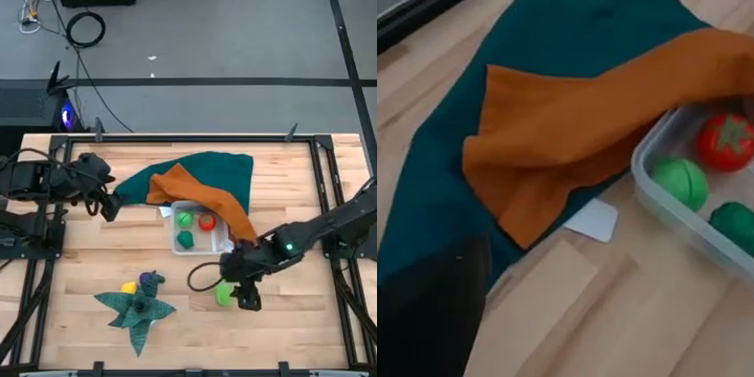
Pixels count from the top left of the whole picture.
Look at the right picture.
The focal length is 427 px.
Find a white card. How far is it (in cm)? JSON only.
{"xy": [591, 219], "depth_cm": 37.4}
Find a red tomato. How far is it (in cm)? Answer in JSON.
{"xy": [727, 141], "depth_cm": 37.5}
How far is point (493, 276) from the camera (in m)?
0.337
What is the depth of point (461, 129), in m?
0.368
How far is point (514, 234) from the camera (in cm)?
34.4
